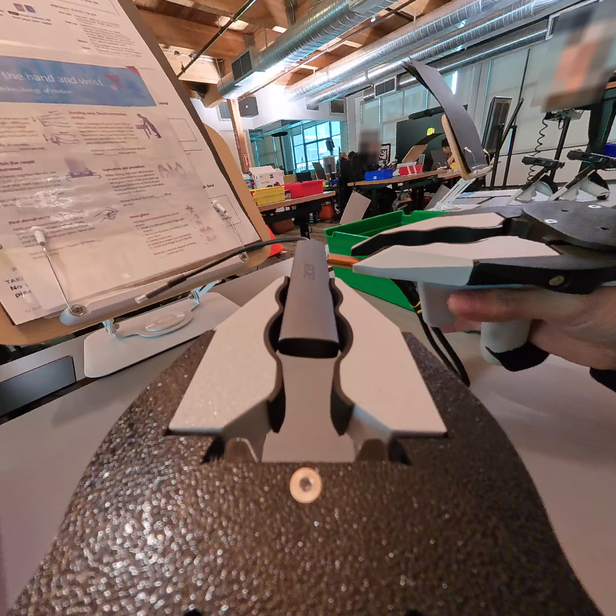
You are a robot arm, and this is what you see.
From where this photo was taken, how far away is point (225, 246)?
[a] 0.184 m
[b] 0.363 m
b
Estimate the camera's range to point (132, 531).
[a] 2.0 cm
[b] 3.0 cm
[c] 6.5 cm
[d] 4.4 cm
d
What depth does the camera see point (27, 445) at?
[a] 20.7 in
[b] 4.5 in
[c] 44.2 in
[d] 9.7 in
d
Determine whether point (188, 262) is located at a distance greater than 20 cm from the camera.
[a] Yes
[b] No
a
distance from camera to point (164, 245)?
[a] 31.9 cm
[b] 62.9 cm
a
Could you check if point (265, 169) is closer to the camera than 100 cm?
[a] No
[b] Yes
a
